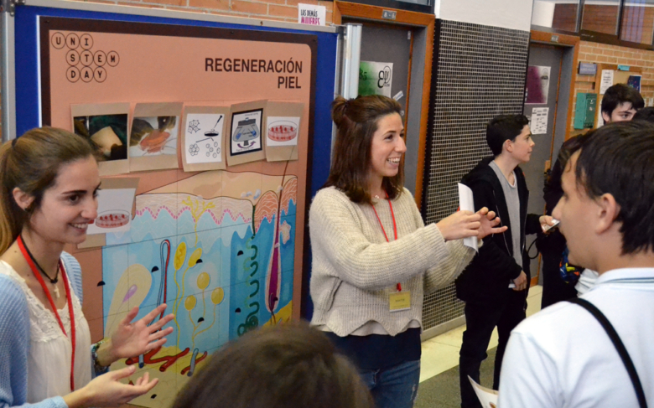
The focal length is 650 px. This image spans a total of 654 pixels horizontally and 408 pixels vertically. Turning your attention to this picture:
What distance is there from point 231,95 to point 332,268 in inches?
34.9

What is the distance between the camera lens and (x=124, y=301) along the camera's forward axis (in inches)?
96.8

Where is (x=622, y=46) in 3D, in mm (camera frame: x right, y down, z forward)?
(3269, -1743, 7145)

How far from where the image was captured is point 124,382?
2510 millimetres

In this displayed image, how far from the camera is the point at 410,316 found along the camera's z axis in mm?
2408

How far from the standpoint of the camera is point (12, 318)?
149 cm

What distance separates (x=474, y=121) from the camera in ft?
15.5

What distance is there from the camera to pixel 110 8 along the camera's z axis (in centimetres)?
223

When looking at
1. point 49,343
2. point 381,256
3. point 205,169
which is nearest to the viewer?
point 49,343

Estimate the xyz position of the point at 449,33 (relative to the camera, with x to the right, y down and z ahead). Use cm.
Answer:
(83, -115, 436)

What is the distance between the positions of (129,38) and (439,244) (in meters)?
1.31

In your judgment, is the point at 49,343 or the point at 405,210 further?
the point at 405,210

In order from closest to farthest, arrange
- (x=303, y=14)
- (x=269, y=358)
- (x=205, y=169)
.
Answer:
1. (x=269, y=358)
2. (x=205, y=169)
3. (x=303, y=14)

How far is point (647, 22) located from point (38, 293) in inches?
317

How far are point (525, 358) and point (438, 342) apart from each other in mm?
3782

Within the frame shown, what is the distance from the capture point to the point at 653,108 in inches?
175

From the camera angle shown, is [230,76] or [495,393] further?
[230,76]

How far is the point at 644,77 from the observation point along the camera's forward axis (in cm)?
778

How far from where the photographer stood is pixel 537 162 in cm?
616

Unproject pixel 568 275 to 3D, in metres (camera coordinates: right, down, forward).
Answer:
(1.21, 0.36, 3.25)

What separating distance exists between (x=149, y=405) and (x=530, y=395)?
1860mm

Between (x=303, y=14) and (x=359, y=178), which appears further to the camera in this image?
(x=303, y=14)

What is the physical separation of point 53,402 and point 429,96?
336 cm
